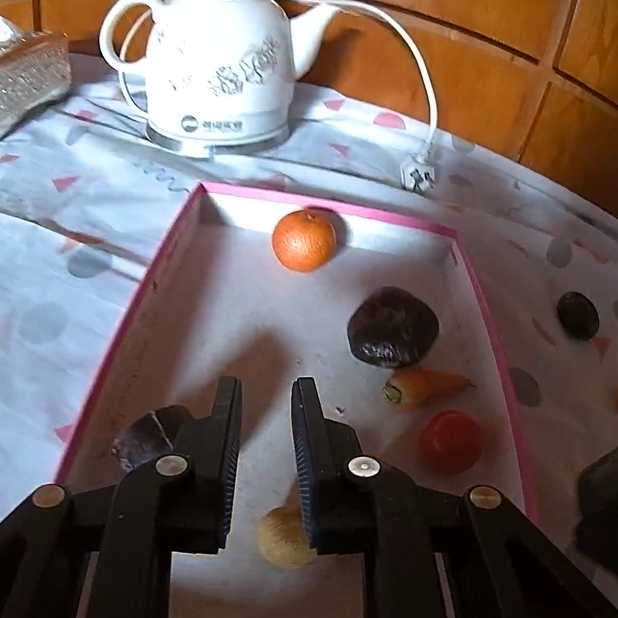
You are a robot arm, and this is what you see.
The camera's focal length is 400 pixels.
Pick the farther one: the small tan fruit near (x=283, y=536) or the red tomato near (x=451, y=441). red tomato
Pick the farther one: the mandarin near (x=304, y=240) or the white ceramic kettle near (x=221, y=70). white ceramic kettle
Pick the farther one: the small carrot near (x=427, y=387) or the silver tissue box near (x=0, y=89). silver tissue box
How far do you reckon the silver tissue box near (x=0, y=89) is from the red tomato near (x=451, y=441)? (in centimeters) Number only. 51.0
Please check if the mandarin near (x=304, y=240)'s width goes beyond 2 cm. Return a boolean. true
